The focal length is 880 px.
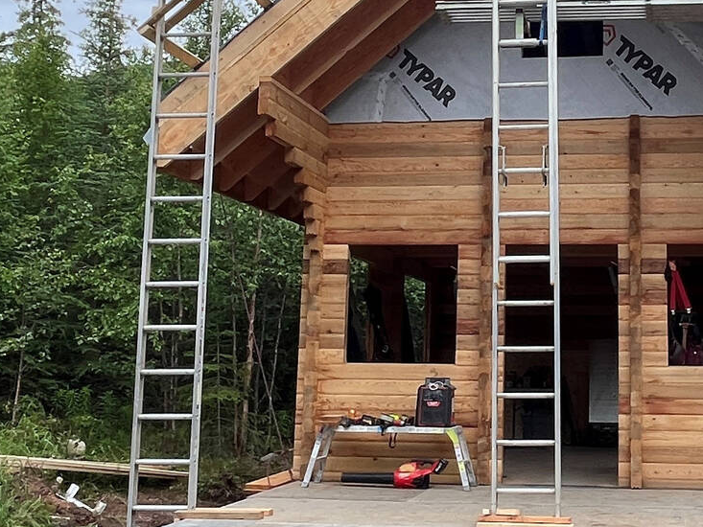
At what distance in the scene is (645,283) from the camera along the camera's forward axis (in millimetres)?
7411

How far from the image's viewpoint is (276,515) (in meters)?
6.21

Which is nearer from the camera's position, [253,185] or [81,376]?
[253,185]

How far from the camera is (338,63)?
26.1ft

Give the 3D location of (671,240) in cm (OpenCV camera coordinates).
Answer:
(284, -21, 736)

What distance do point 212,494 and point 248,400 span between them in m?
2.87

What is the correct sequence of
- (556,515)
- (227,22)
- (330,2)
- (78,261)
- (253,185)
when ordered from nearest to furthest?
(556,515) → (330,2) → (253,185) → (78,261) → (227,22)

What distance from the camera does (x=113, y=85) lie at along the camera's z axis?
1998 centimetres

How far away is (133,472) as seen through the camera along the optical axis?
6312mm

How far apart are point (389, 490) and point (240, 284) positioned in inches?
231

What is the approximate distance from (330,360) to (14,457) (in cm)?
349

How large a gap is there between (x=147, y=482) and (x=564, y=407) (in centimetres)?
527

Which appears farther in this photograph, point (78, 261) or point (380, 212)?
point (78, 261)

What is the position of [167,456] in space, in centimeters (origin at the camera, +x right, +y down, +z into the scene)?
(-221, 244, 1180)

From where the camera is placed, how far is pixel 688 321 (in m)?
7.84

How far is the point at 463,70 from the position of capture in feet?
26.6

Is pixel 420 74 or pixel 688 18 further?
pixel 420 74

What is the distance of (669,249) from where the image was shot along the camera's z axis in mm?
7445

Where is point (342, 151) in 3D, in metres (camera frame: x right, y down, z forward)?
(-0.02, -1.06, 8.41)

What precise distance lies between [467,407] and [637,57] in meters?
3.53

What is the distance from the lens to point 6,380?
14518 mm

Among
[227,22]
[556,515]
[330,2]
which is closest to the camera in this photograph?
[556,515]

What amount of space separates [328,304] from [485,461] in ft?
6.79
